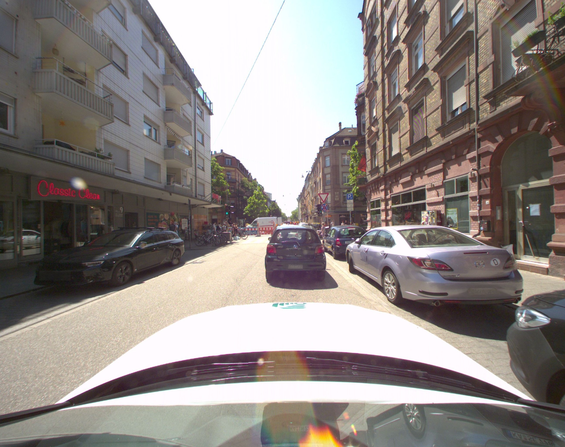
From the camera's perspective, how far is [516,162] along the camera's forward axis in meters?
7.22

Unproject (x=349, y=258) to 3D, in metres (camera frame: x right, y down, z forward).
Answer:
(2.03, 1.16, 6.78)

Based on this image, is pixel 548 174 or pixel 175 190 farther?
pixel 175 190

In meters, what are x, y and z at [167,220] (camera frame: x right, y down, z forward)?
(-9.43, -0.13, 16.76)

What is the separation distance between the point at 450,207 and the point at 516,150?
2615mm

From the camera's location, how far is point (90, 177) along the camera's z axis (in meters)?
8.99

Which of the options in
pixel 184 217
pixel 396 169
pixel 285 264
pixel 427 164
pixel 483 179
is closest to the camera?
pixel 285 264

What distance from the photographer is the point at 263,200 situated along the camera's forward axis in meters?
52.8

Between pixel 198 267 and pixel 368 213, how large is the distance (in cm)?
1396

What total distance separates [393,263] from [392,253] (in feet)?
0.59

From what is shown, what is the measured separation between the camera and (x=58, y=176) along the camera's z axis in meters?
8.39

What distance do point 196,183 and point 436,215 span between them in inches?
789

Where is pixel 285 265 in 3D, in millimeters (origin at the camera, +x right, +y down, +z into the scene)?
(-14, 1032, 5095)

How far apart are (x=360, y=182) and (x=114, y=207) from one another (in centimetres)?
1810

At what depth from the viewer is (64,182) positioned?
9.17m

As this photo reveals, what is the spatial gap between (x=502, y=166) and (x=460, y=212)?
1.89 metres

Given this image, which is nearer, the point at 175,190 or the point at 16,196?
the point at 16,196

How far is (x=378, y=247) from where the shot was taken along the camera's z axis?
15.0 feet

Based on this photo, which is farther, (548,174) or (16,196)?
(16,196)

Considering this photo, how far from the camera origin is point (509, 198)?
23.7ft

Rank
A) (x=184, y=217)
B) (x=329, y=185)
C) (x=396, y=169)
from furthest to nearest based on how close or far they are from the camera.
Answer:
1. (x=329, y=185)
2. (x=184, y=217)
3. (x=396, y=169)

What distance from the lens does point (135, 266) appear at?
625 centimetres

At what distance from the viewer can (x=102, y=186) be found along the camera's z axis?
35.3 feet
